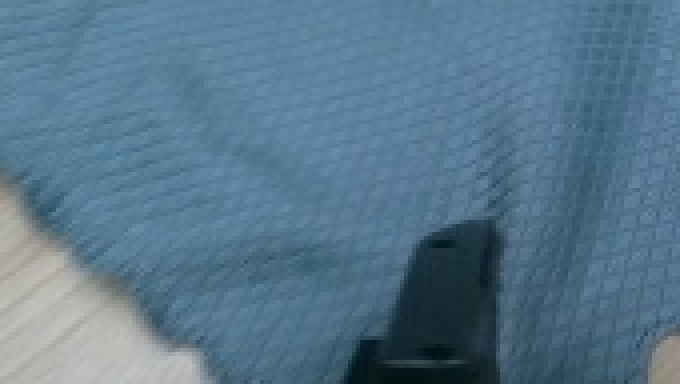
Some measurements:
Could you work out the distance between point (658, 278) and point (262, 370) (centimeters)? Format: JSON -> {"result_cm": 4.7}
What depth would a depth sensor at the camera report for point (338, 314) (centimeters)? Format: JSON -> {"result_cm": 10.3}
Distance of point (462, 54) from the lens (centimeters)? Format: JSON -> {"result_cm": 12.5}
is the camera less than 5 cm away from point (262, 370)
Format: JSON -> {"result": false}
